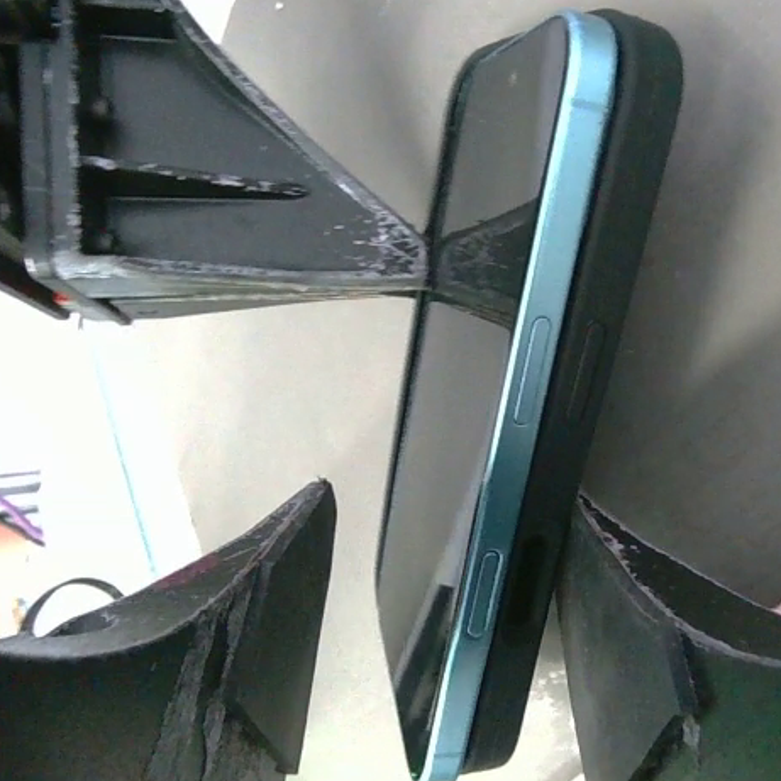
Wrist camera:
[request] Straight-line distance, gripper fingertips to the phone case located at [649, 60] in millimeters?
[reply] 94 mm
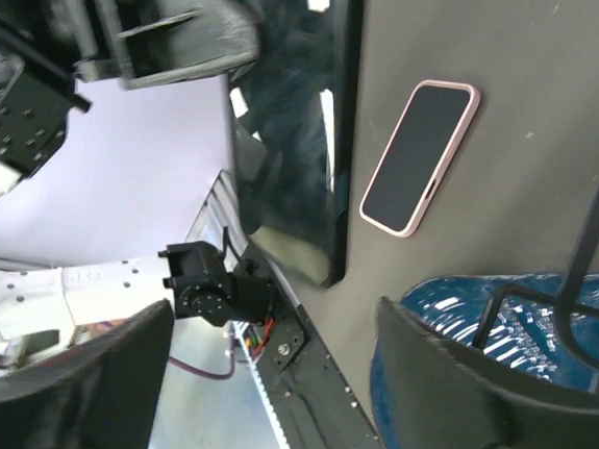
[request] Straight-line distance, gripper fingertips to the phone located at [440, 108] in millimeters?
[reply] 323 mm
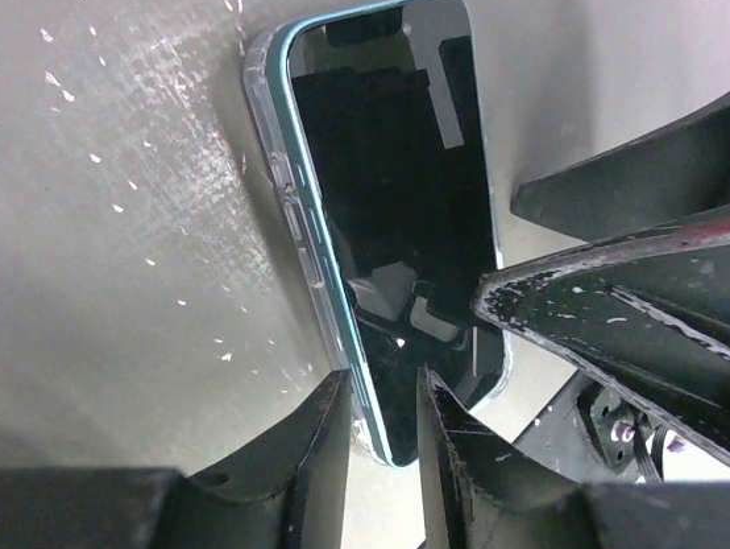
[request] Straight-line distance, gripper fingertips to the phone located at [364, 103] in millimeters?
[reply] 77 mm
